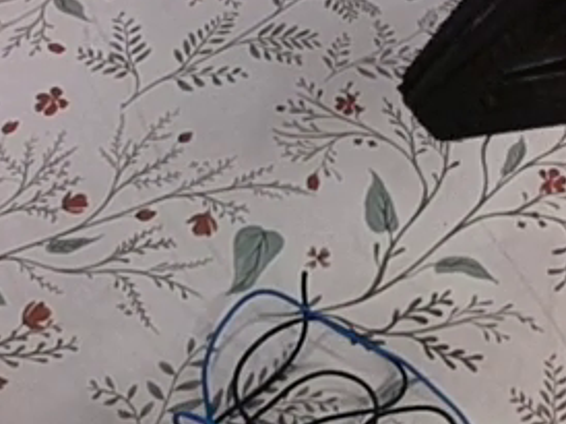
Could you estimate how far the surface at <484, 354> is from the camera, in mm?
267 millimetres

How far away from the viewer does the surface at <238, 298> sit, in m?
0.273 metres

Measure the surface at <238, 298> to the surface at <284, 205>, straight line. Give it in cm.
4.8 centimetres

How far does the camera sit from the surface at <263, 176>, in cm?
30.6 centimetres

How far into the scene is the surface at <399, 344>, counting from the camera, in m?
0.267 metres

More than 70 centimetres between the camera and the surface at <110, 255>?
nope

